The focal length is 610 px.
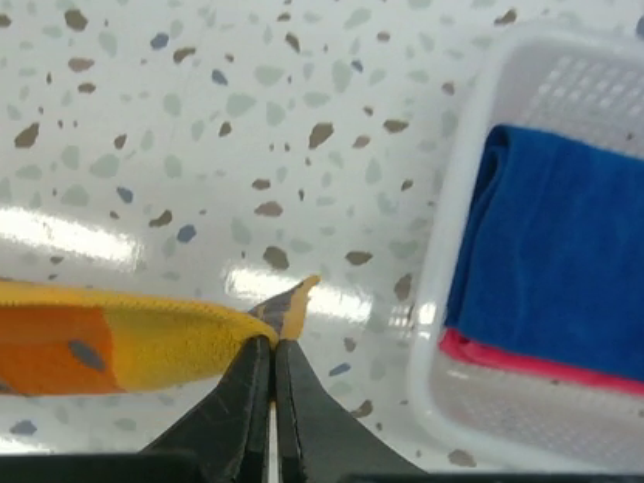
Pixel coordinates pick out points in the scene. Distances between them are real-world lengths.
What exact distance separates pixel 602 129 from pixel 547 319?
5.78 inches

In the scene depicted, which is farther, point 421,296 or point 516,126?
point 516,126

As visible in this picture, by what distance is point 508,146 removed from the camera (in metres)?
0.42

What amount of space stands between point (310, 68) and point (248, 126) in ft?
0.22

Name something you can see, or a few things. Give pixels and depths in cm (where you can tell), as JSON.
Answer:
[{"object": "white mesh basket", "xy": [576, 432]}, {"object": "hot pink towel", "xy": [576, 370], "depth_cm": 42.9}, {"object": "folded royal blue towel", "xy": [607, 254], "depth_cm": 43.4}]

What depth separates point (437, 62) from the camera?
49.5 cm

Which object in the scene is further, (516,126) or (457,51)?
(457,51)

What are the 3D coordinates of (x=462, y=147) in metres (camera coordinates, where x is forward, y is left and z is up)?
(0.375, -0.083, 0.055)

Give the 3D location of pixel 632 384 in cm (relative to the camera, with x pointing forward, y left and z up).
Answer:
(42.9, -21.4, -10.0)

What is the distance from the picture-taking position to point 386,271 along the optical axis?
0.47 m

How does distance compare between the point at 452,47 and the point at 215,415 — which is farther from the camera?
the point at 452,47

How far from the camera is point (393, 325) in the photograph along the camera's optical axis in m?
0.46

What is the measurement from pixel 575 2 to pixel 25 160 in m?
0.45

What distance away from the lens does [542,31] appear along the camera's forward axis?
1.273 ft

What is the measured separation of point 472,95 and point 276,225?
0.557 feet

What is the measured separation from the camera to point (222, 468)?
2.76 inches

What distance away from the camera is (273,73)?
0.49m

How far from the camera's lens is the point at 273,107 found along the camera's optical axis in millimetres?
482
